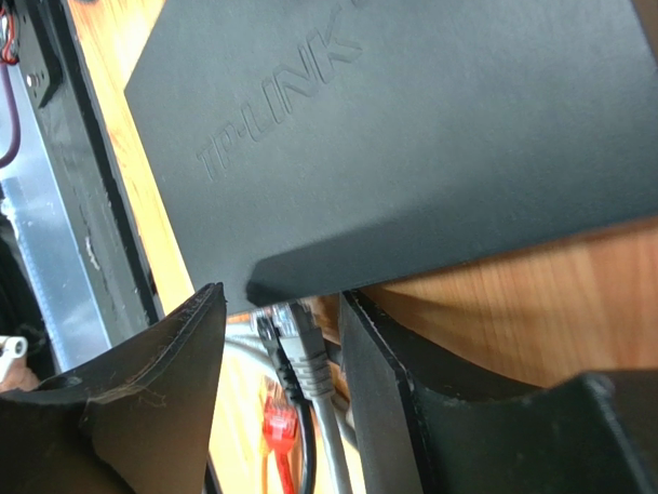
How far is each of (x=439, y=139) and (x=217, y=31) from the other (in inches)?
2.91

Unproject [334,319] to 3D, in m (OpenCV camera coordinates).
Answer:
(0.001, 0.024, 0.157)

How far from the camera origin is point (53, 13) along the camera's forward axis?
294mm

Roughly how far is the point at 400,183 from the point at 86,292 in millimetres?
426

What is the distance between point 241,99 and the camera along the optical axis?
0.124 m

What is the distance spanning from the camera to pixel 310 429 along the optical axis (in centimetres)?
16.6

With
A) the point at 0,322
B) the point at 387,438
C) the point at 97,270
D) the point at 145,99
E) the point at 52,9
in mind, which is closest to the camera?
the point at 387,438

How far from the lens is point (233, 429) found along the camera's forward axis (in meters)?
0.265

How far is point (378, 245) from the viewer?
10.3 cm

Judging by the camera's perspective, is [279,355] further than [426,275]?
Yes

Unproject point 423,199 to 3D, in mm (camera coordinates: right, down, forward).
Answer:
(18, -9, 91)

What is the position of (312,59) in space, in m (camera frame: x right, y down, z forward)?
(-0.004, -0.041, 0.101)

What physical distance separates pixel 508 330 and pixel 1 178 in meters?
0.772

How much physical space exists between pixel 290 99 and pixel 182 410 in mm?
72

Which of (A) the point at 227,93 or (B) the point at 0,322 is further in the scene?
(B) the point at 0,322

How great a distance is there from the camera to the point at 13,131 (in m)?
0.377

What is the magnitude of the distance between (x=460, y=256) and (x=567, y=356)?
40mm

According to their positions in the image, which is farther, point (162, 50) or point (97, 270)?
point (97, 270)

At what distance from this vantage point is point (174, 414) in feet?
0.270

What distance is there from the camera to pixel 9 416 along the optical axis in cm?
3.9

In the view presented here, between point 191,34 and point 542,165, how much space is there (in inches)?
4.18

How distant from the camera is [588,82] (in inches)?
2.59

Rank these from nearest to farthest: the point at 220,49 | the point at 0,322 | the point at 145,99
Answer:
the point at 220,49, the point at 145,99, the point at 0,322
